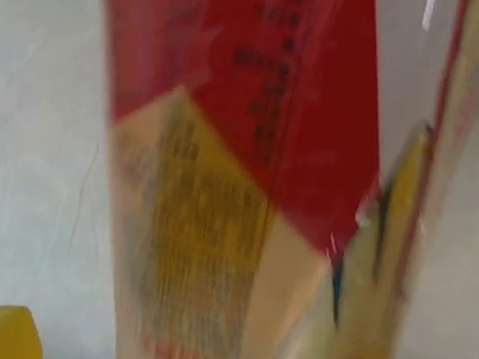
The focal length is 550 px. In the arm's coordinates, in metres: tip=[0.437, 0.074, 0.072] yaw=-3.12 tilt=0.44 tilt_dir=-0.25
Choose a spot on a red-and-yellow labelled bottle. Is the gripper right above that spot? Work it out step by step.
Red-and-yellow labelled bottle: pixel (272, 123)
Going straight down, the gripper lands at: (301, 330)
Error right in the image ≈ 0.000 m
Error up in the image ≈ 0.040 m
Image right, in the arm's axes = (cos(yaw), sin(yaw)) = (cos(-3.12), sin(-3.12)) = (-1.000, -0.022)
Image up, in the arm's axes = (-sin(yaw), cos(yaw)) = (0.022, -1.000)
Move = error right × image right + error up × image up = 0.000 × (-1.000, -0.022) + 0.040 × (0.022, -1.000) = (0.001, -0.040) m
Goal = tip + move = (0.437, 0.074) + (0.001, -0.040) = (0.438, 0.034) m
Distance to move = √(0.001² + (-0.040)²) = 0.040 m
Lined up (within 0.02 m)? 0.040 ≥ 0.02, so no
